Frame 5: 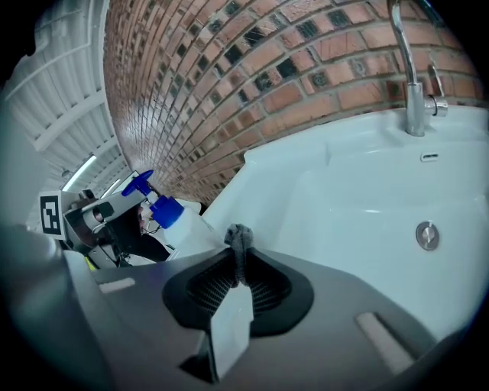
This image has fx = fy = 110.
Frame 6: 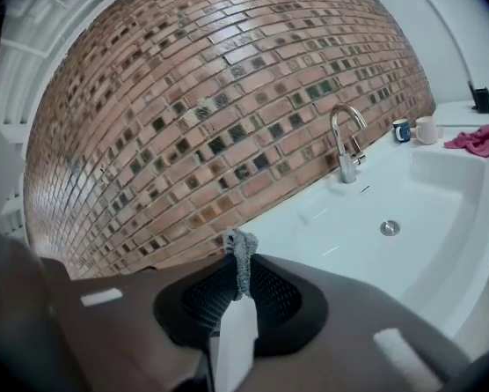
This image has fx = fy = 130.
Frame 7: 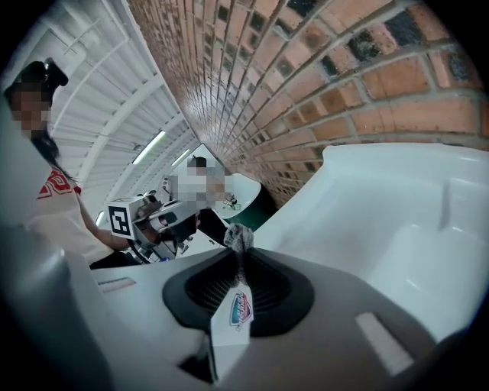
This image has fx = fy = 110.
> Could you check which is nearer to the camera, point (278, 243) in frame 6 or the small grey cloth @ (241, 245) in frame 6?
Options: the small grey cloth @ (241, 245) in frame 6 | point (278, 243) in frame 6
the small grey cloth @ (241, 245) in frame 6
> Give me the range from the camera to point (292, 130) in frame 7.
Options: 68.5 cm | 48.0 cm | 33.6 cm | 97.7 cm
33.6 cm
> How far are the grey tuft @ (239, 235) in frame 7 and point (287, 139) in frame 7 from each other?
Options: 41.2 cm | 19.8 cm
41.2 cm
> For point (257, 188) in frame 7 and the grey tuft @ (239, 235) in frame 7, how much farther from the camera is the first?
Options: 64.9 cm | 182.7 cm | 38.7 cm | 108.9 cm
108.9 cm
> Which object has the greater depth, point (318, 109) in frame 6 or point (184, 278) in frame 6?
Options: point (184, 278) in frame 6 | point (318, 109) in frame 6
point (318, 109) in frame 6
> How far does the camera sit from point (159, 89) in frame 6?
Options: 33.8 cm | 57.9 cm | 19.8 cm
33.8 cm
